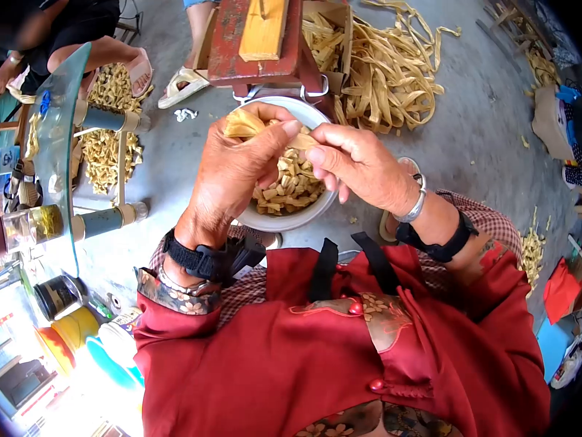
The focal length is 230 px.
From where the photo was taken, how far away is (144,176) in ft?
2.31

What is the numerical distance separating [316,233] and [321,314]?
1.628ft

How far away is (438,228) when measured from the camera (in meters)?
0.19

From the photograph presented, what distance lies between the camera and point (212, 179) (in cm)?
17.0

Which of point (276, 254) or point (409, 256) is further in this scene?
point (276, 254)

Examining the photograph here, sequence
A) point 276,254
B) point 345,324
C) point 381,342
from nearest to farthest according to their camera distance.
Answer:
point 381,342 → point 345,324 → point 276,254

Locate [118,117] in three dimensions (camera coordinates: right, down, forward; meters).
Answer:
(-0.549, -0.325, 0.504)

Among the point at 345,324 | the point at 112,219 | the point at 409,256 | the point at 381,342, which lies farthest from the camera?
the point at 112,219

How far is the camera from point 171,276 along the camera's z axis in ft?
0.65

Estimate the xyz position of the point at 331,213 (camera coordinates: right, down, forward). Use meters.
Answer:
(0.118, -0.015, 0.649)

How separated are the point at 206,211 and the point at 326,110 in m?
0.38

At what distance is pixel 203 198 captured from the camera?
176mm

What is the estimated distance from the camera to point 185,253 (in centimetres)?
19.1

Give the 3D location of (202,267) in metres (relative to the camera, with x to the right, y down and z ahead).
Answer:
(-0.084, 0.047, 0.200)

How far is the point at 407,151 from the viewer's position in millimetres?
605

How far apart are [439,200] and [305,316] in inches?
7.07

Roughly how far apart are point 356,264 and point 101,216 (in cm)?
70.4

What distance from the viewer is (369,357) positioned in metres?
0.17

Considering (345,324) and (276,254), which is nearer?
(345,324)

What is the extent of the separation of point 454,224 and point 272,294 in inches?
10.93

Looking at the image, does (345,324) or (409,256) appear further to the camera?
(409,256)

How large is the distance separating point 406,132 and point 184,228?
2.194 ft

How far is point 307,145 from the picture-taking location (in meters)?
0.20
